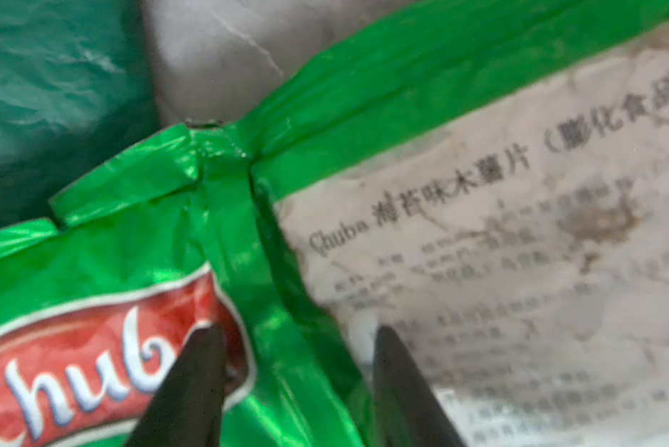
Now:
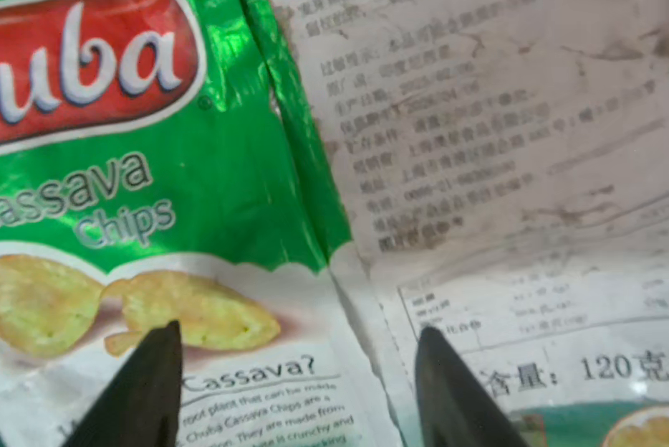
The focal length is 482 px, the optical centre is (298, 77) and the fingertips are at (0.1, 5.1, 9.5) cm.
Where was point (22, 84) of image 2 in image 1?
[91, 379]
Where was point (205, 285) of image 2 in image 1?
out of view
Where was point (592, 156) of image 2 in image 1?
out of view
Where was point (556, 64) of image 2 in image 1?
[620, 351]
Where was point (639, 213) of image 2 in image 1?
out of view
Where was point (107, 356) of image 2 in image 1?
out of view
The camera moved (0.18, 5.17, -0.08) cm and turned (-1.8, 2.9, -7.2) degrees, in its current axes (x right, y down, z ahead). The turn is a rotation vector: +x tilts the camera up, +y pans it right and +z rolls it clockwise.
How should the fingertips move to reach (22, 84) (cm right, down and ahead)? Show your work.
In image 1: (91, 379)
Lens distortion: small
Without the rotation = (91, 379) rotated by (1.8, -2.9, 7.2) degrees = (30, 336)
Parallax in y = 336 − 84 = 252 px
Pixels from centre = 336 − 77 = 259 px
Depth = (focal length × move down − pixels from centre × move ahead) ÷ parallax = (482 × 5.17 − 259 × (-0.08)) ÷ 252 = (2491.94 − (-20.72)) ÷ 252 = 2512.66 ÷ 252 = 10.0 cm
Right of the camera = (x − centre x) × depth ÷ focal length = (22 − 298) × 10.0 ÷ 482 = -5.7 cm
Down from the camera = (y − centre y) × depth ÷ focal length = (84 − 77) × 10.0 ÷ 482 = 0.1 cm
From the fingertips = (right, down, depth) − fingertips = (-5.7, 0.1, 10.0) − (0.1, 5.1, 9.5) = (-5.8, -5.0, 0.5) cm
Between the fingers? no
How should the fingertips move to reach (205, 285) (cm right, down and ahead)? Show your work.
In image 1: out of view, so can't triangulate
Estimated depth ≈ 11.2 cm
Right of the camera ≈ -2.2 cm
Down from the camera ≈ 4.5 cm
From the fingertips = (right, down, depth) − fingertips = (-2.2, 4.5, 11.2) − (0.1, 5.1, 9.5) = (-2.3, -0.6, 1.7) cm
Between the fingers? no
